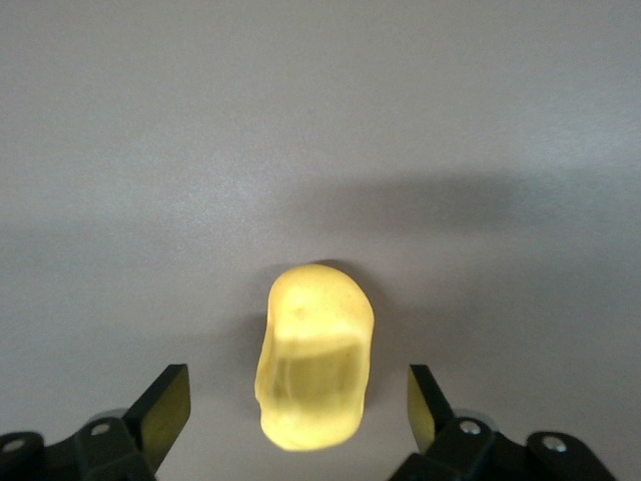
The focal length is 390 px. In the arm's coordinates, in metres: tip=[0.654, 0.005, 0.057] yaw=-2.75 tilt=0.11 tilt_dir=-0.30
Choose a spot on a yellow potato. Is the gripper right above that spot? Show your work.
Yellow potato: at (312, 375)
Spot straight below the gripper: (300, 387)
Gap right in the picture: about 0.005 m
Gap up in the picture: about 0.005 m
Picture right, in the arm's axes = (cos(yaw), sin(yaw)) = (cos(-2.75), sin(-2.75)) = (-0.924, -0.382)
Picture up, in the arm's axes = (-sin(yaw), cos(yaw)) = (0.382, -0.924)
Move = gap right * picture right + gap up * picture up = 0.005 * (-0.924, -0.382) + 0.005 * (0.382, -0.924) = (-0.003, -0.007) m
New position = tip + move = (0.654, 0.005) + (-0.003, -0.007) = (0.651, -0.002) m
Distance to move = sqrt((-0.003)^2 + (-0.007)^2) = 0.008 m
Lined up (within 0.02 m)? 0.008 < 0.02, so yes
